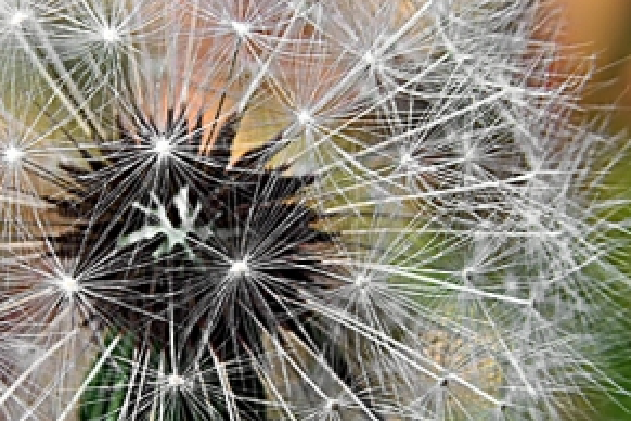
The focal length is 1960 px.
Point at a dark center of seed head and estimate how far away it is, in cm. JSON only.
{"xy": [189, 239], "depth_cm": 9.2}
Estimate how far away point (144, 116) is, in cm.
9.6
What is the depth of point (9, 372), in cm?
9.8
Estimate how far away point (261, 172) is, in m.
0.094
